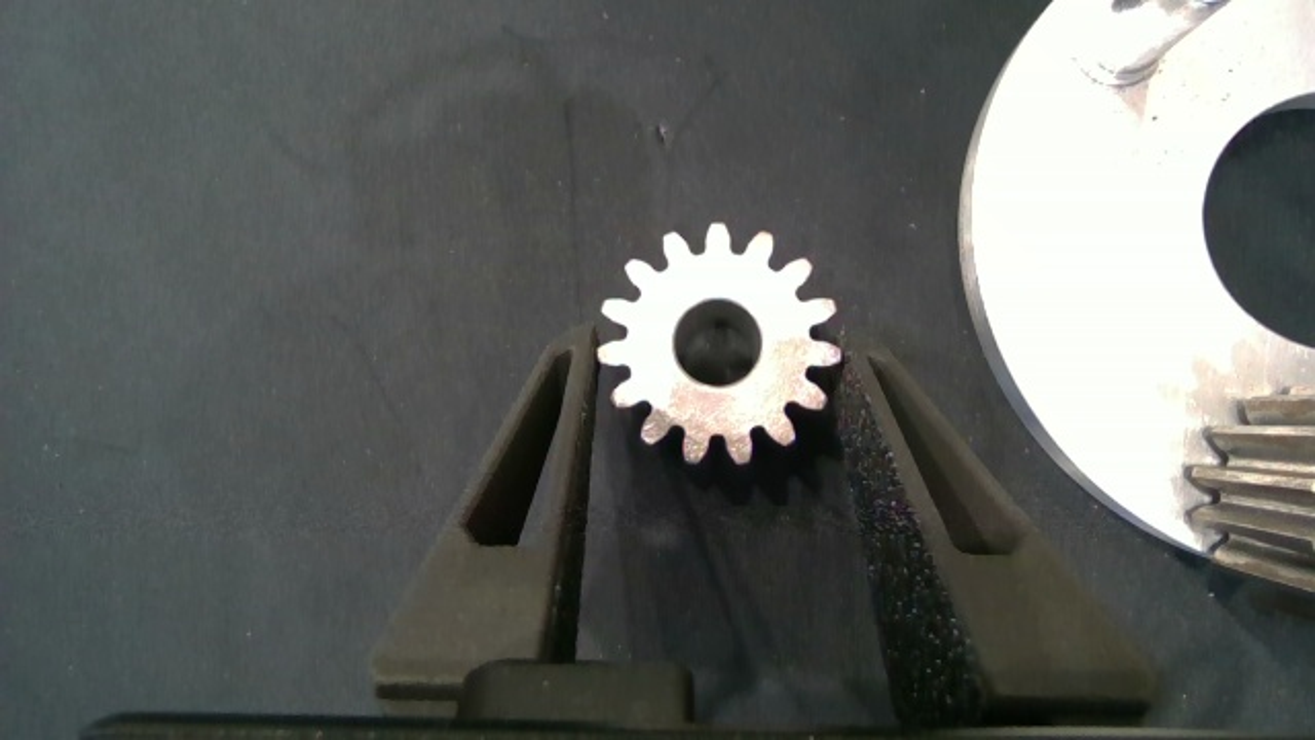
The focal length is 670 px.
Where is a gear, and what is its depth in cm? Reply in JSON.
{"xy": [720, 290], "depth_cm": 11.8}
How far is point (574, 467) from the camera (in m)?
0.088
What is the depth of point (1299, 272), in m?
0.133
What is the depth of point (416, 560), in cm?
14.0
